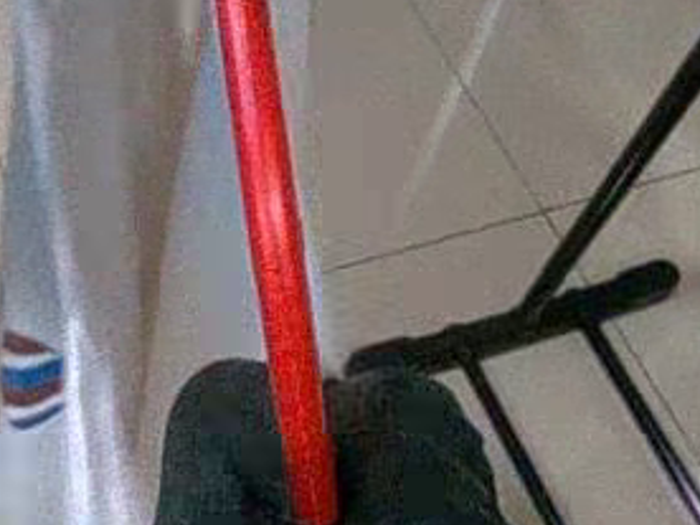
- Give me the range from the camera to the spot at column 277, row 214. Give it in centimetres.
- 7.2 cm
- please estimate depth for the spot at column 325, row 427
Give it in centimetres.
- 7.4 cm
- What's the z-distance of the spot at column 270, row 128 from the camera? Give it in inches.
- 2.7 in
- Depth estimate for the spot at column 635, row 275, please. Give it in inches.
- 47.1 in
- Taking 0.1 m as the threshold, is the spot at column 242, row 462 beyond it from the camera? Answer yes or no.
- no
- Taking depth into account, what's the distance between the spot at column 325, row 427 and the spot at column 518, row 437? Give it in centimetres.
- 100.9 cm
